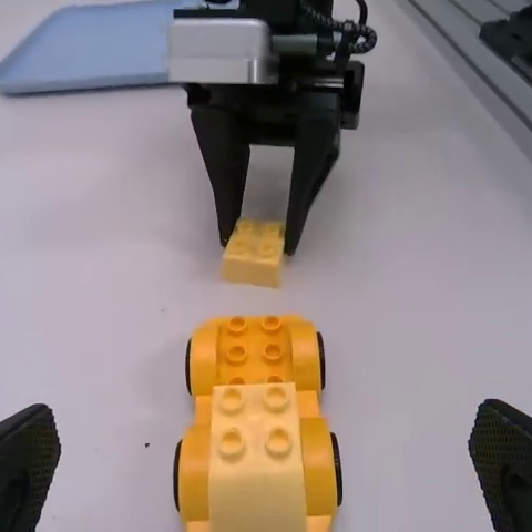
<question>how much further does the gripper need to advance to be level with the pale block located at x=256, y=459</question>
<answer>approx. 3.2 cm</answer>
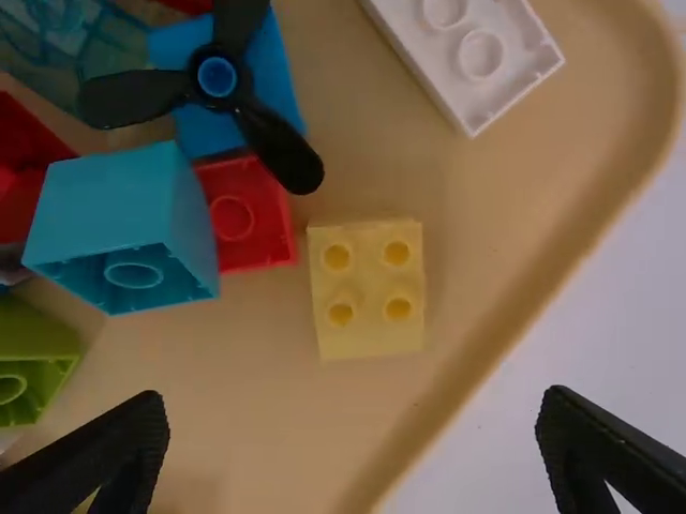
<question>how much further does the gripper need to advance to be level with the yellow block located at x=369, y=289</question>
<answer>approx. 3.6 cm</answer>
